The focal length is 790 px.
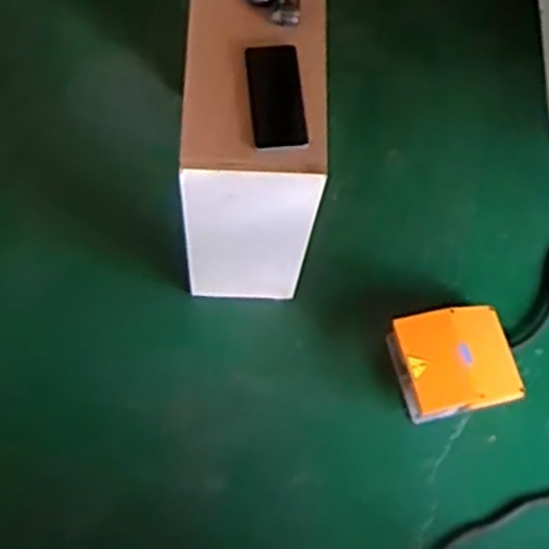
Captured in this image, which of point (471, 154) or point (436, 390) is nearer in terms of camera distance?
point (436, 390)

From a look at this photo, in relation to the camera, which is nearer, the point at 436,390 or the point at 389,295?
the point at 436,390

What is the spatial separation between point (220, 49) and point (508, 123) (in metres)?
0.723

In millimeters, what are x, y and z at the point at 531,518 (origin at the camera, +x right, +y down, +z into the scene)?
(449, 426, 1419)

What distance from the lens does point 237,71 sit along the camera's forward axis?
42.34 inches

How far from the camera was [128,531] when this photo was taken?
1.410 metres

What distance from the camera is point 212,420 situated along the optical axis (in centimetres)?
148.3

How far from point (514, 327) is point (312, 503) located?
499 millimetres

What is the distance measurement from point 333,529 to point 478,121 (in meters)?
0.826

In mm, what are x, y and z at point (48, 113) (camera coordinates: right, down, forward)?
(-464, -329, 1583)

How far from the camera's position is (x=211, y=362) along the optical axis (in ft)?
4.959

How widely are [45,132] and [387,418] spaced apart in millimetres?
880

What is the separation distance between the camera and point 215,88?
3.504 ft

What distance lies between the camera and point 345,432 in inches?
57.52

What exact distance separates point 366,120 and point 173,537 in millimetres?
873

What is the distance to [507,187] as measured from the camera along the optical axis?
1.570m

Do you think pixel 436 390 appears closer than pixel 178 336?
Yes

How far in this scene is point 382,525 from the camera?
1412 millimetres

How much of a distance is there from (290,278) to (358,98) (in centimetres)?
39.4

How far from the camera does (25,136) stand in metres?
1.552

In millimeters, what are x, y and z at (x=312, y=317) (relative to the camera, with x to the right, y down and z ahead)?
(73, 83, 1526)
